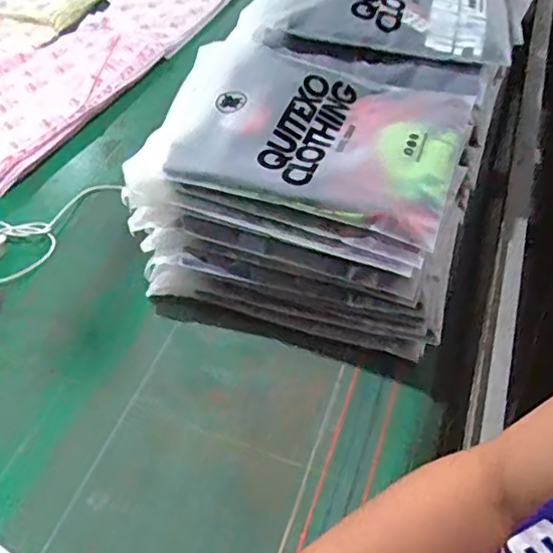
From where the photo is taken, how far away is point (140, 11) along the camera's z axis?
136.0 cm

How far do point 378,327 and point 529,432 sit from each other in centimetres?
30.3

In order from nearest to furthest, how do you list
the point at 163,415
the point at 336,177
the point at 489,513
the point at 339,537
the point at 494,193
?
the point at 489,513 < the point at 339,537 < the point at 336,177 < the point at 163,415 < the point at 494,193

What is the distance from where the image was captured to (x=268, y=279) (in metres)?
0.68

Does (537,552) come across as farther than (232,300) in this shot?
No

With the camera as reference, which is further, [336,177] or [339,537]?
[336,177]

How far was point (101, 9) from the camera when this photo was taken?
1345 mm

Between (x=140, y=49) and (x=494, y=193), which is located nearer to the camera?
(x=494, y=193)

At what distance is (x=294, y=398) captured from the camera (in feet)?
2.25

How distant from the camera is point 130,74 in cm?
114.2

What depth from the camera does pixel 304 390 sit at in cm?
69.2

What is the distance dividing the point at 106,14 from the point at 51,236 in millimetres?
705

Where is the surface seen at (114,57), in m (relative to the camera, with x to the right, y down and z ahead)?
(-0.325, -0.438, 1.181)

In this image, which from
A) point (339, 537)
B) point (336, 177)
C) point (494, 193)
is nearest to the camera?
point (339, 537)

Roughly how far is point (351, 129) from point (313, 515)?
40.7 centimetres

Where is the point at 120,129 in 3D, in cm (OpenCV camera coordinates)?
(-27.1, -25.5, 102.4)

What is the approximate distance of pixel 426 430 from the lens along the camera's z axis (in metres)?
0.68

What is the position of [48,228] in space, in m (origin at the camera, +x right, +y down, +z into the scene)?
(-0.339, -0.071, 0.880)

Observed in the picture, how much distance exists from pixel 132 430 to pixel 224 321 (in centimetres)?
17.6

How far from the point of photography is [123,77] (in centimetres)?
112.9

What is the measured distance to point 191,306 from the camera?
751 mm

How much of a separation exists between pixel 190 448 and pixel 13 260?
401 mm

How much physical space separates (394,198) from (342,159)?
78 mm
